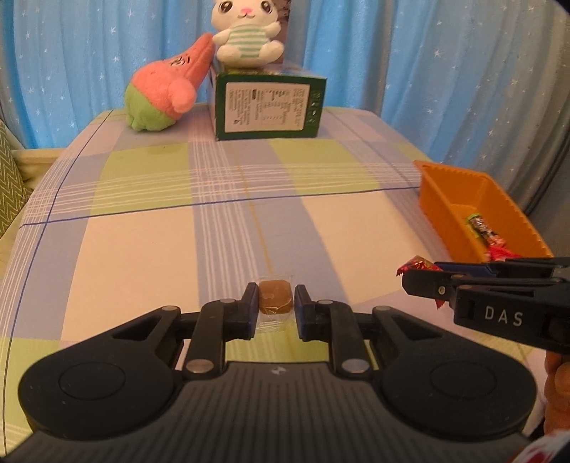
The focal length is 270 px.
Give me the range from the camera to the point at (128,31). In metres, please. 0.552
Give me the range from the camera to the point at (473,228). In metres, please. 0.357
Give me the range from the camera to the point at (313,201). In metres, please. 0.367
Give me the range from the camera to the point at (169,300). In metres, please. 0.233
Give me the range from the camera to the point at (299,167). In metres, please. 0.424
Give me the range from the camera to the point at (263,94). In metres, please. 0.427
